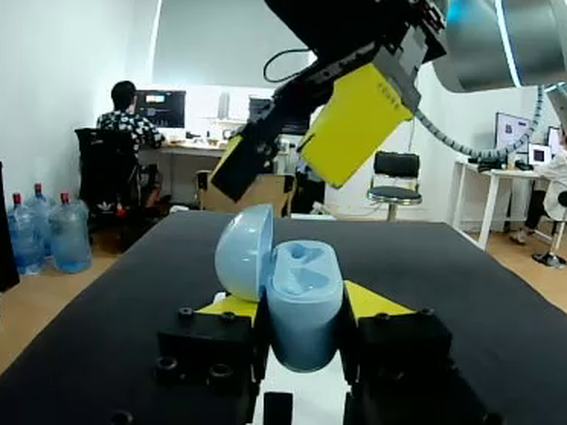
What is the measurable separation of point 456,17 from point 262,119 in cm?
22.0

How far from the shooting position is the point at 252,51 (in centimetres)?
266.2

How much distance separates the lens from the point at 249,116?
266.6 cm

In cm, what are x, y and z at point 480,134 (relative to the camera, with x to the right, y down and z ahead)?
(189.5, -69.0, 260.1)

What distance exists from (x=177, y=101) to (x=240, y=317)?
2843 millimetres

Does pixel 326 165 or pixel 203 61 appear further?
pixel 203 61

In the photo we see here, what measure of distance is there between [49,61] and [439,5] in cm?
247.5

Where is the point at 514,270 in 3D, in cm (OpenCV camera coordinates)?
(167.5, 50.0, 190.5)

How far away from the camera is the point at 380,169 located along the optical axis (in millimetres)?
2101

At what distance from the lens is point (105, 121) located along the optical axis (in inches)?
77.26

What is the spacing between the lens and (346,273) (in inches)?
19.61

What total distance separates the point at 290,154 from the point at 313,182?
33.1 cm

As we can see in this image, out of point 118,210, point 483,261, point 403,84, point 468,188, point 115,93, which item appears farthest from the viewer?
point 468,188

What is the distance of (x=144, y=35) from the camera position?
8.586ft

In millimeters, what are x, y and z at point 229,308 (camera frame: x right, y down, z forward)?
(-17, 30, 97)

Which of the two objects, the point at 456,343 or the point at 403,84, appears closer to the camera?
the point at 403,84

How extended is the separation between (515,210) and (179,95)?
3556mm

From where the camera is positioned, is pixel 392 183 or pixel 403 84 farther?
pixel 392 183

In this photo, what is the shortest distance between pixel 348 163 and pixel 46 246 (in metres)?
2.193

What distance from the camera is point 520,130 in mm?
2328

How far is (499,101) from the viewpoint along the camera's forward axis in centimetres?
251.3

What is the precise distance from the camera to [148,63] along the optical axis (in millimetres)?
2689

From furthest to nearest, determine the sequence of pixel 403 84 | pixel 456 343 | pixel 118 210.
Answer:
pixel 118 210
pixel 456 343
pixel 403 84
